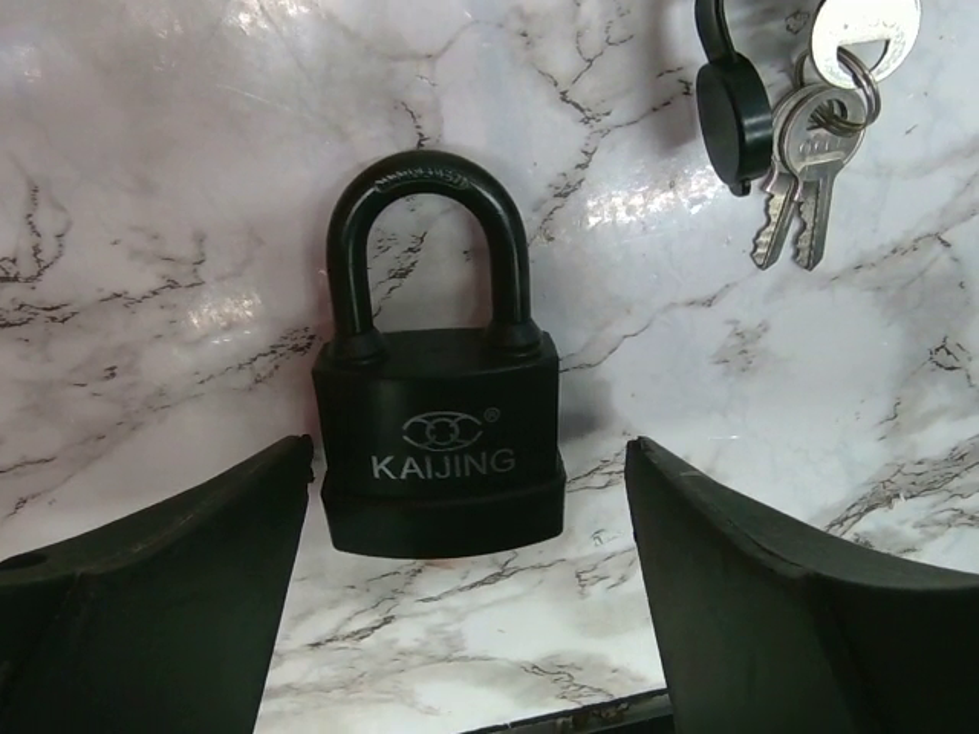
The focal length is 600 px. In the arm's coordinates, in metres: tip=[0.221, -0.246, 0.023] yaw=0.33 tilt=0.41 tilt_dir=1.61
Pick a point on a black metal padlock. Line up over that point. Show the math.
Black metal padlock: at (439, 416)
Going straight down, the gripper lands at: (468, 449)
Offset right in the picture ~ -0.007 m
Offset up in the picture ~ 0.020 m
Picture right, in the arm's axes = (cos(yaw), sin(yaw)) = (cos(0.33), sin(0.33)) = (0.946, 0.324)
Picture up, in the arm's axes = (-sin(yaw), cos(yaw)) = (-0.324, 0.946)
Move = offset right * picture right + offset up * picture up = -0.007 * (0.946, 0.324) + 0.020 * (-0.324, 0.946) = (-0.013, 0.017) m
New position = tip + move = (0.221, -0.246) + (-0.013, 0.017) = (0.208, -0.229) m
Length of the move = sqrt((-0.013)**2 + 0.017**2) = 0.021 m
Already lined up (within 0.02 m)? 0.021 >= 0.02, so no
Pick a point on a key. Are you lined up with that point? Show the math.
Key: at (848, 31)
Going straight down, the gripper lands at: (468, 449)
Offset right in the picture ~ 0.069 m
Offset up in the picture ~ 0.091 m
Picture right, in the arm's axes = (cos(yaw), sin(yaw)) = (cos(0.33), sin(0.33)) = (0.946, 0.324)
Picture up, in the arm's axes = (-sin(yaw), cos(yaw)) = (-0.324, 0.946)
Move = offset right * picture right + offset up * picture up = 0.069 * (0.946, 0.324) + 0.091 * (-0.324, 0.946) = (0.036, 0.108) m
New position = tip + move = (0.221, -0.246) + (0.036, 0.108) = (0.257, -0.138) m
Length of the move = sqrt(0.036**2 + 0.108**2) = 0.114 m
Lined up (within 0.02 m)? 0.114 >= 0.02, so no
